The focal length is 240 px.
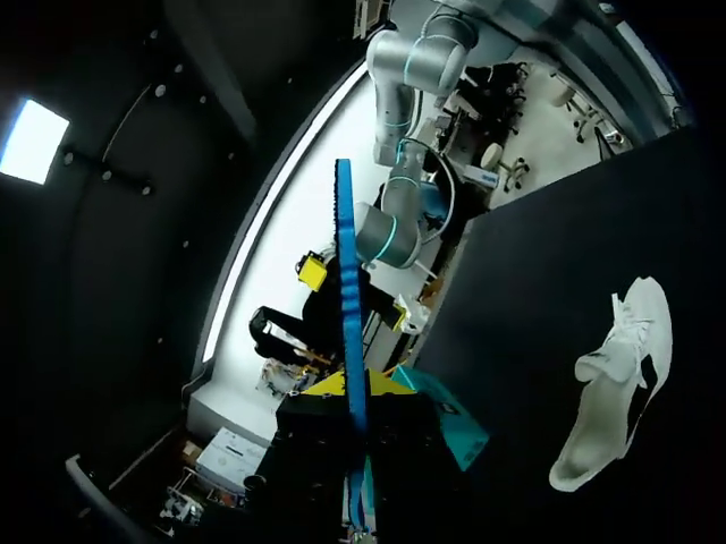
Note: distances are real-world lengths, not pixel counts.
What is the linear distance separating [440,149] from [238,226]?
2891mm

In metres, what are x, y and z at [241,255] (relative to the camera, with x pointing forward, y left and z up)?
(2.788, 1.531, 0.287)

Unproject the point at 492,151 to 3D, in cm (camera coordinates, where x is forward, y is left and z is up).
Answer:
(189.2, -132.5, 127.2)

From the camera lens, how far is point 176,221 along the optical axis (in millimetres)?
2207

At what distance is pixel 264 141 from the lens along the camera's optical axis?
277.4cm

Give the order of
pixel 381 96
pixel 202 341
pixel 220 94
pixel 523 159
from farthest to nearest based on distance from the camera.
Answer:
pixel 202 341
pixel 523 159
pixel 220 94
pixel 381 96

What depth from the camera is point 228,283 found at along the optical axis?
2748mm

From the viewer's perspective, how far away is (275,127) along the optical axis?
2.782 m

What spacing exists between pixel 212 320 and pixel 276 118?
297.4 cm

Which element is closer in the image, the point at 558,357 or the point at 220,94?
the point at 558,357

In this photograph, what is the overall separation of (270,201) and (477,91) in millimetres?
3330

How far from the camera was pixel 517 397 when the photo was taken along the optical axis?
0.351 m

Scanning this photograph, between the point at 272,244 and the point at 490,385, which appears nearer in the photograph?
the point at 490,385

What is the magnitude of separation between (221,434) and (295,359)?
170.7cm

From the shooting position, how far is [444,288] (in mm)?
990

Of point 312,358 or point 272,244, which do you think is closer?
point 312,358

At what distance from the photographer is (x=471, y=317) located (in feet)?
2.215

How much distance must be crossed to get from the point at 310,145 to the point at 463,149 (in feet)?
7.328

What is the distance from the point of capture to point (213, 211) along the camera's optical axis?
2.732 meters

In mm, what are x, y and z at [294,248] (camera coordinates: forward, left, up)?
(3162, 904, 398)

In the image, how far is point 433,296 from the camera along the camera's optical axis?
2.633 metres

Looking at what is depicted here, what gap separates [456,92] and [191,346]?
5.144 meters

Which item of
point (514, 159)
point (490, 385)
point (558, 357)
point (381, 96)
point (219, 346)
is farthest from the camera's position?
point (219, 346)
